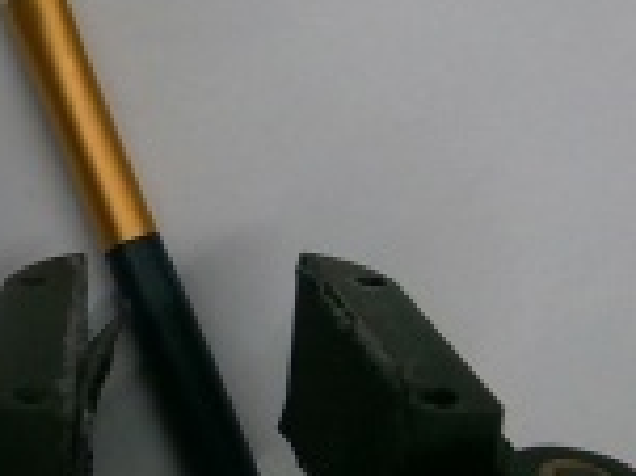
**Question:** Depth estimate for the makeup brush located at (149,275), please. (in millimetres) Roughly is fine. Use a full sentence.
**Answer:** From the viewpoint of this photo, the makeup brush located at (149,275) is 114mm away.

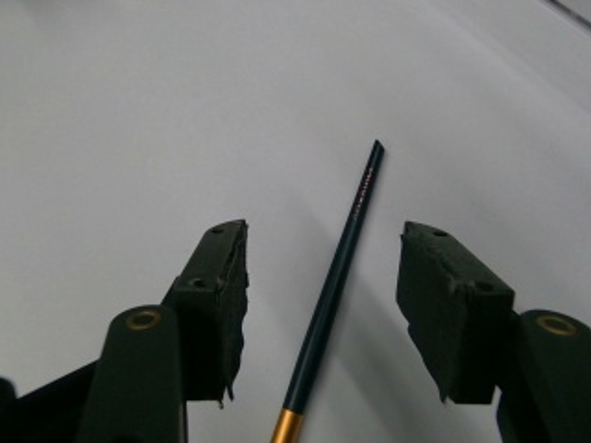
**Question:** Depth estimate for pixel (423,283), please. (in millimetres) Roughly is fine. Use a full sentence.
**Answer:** From the viewpoint of this photo, pixel (423,283) is 85mm away.

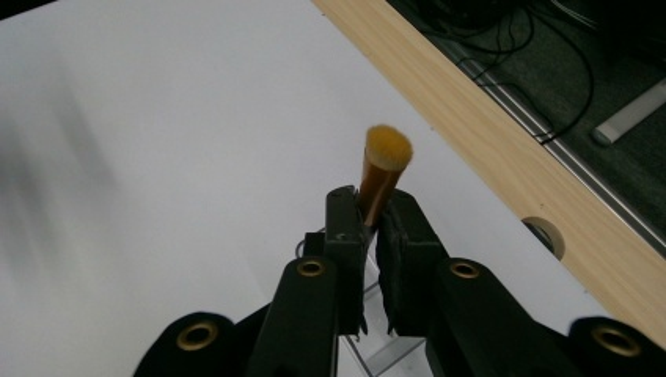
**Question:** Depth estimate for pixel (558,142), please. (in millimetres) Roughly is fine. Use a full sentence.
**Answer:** From the viewpoint of this photo, pixel (558,142) is 1244mm away.

